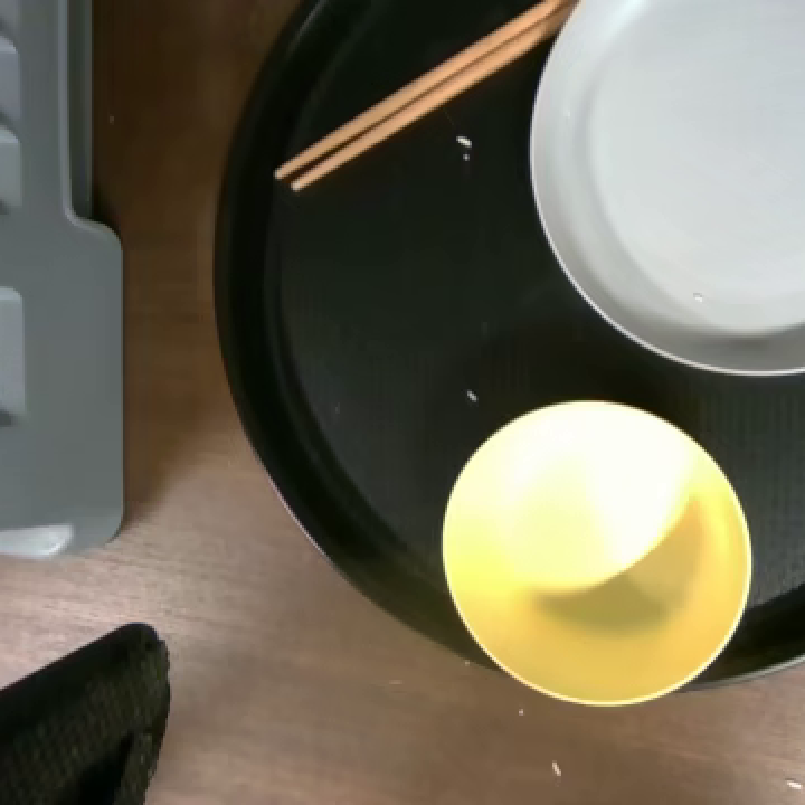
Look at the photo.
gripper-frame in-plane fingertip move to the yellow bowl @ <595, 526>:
right 4 centimeters; down 11 centimeters
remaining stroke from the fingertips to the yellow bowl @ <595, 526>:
20 centimeters
